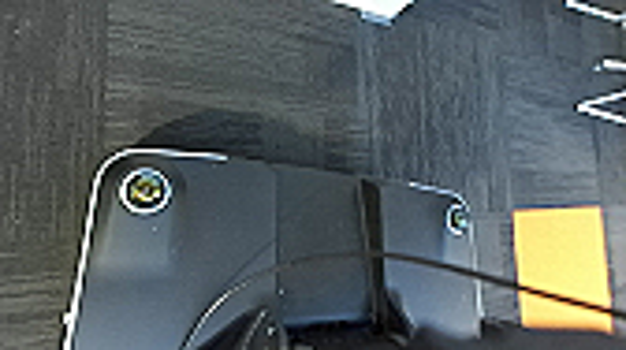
Judging by eye, point (549,76) is 53.8 inches from the camera.
The z-distance from the camera to point (478,158) is 44.1 inches.
The image puts point (449,288) at a depth of 23.9 inches.
Point (586,91) lies at roughly 58.7 inches from the camera.
The z-distance from the camera to point (229,161) is 18.3 inches.
Relative to the camera, point (326,113) sits at a depth of 33.4 inches.
